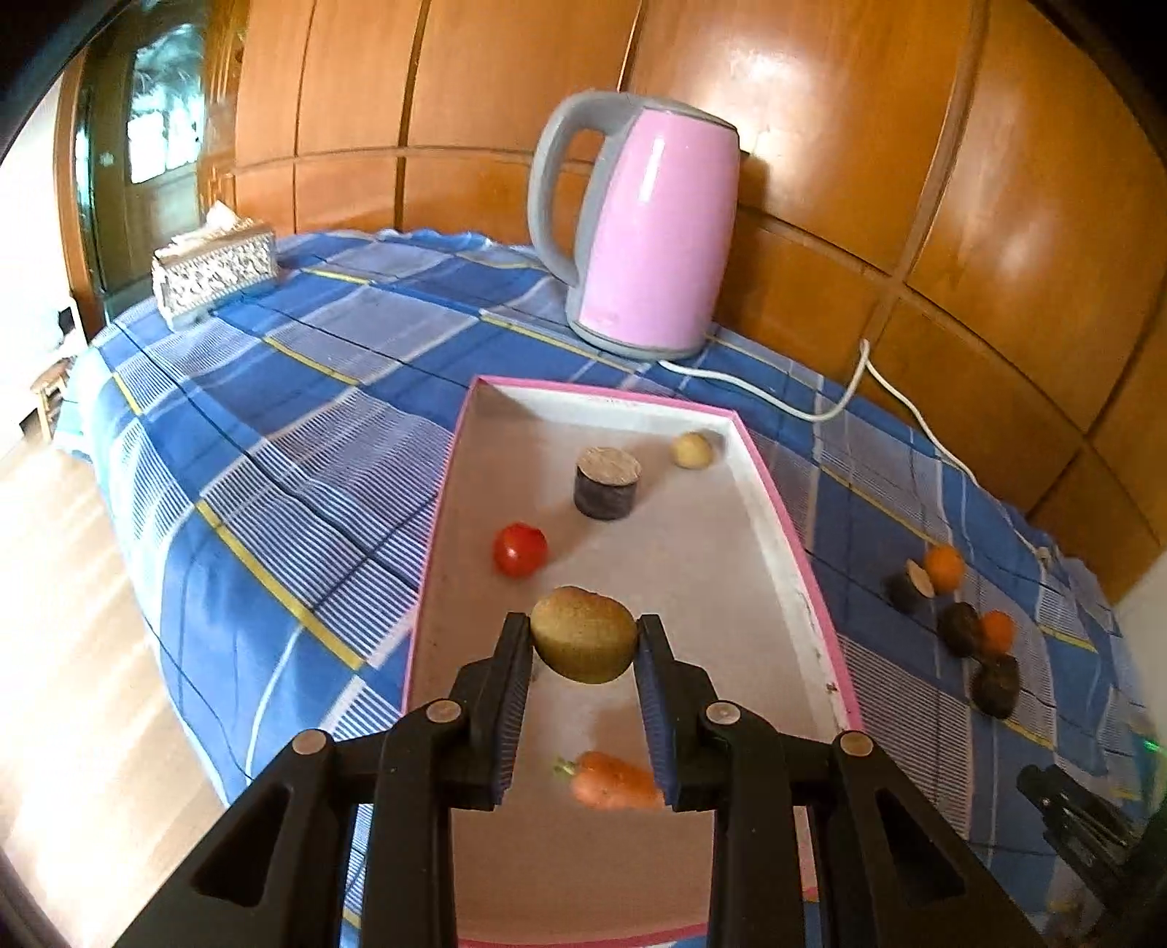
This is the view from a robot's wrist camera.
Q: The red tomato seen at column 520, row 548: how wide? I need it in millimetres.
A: about 25 millimetres
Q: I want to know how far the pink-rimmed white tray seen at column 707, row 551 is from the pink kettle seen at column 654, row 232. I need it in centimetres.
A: about 25.5 centimetres
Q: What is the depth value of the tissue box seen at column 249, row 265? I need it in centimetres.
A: about 37.3 centimetres
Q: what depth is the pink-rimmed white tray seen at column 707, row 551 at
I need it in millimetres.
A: about 243 millimetres
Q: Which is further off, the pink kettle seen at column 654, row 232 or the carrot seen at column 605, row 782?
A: the pink kettle
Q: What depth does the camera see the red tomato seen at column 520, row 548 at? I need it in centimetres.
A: about 19.9 centimetres
